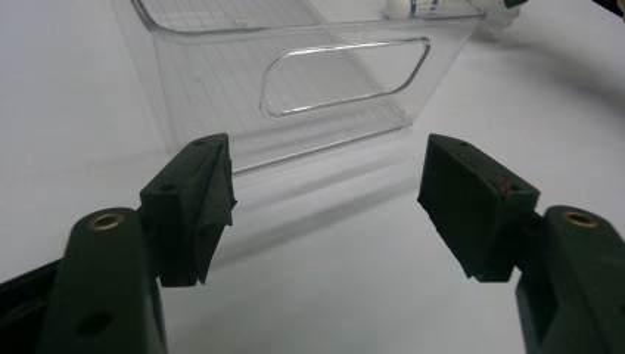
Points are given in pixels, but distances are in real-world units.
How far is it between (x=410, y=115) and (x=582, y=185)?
13.9 cm

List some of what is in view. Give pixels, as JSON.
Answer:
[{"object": "clear plastic bin", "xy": [347, 78]}]

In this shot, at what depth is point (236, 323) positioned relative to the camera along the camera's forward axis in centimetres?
12.4

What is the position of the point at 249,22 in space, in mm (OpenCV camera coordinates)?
(-50, -122, 251)

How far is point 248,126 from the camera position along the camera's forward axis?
0.605 feet

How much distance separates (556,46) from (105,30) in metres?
0.461

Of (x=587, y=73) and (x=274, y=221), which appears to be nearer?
(x=274, y=221)

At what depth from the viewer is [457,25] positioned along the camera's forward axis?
15.1 cm

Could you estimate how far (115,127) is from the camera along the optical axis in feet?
0.537

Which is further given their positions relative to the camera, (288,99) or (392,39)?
(288,99)

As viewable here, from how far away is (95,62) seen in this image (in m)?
0.188

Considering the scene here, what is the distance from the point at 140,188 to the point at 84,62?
0.099 meters

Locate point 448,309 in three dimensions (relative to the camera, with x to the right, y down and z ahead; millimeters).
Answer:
(63, 61, 148)

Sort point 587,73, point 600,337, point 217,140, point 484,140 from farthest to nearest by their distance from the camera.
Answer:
point 587,73 → point 484,140 → point 217,140 → point 600,337

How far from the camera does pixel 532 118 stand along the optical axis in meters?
0.265

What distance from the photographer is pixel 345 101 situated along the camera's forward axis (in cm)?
21.9

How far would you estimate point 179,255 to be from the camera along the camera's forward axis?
0.253ft

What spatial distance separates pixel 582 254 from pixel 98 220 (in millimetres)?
101
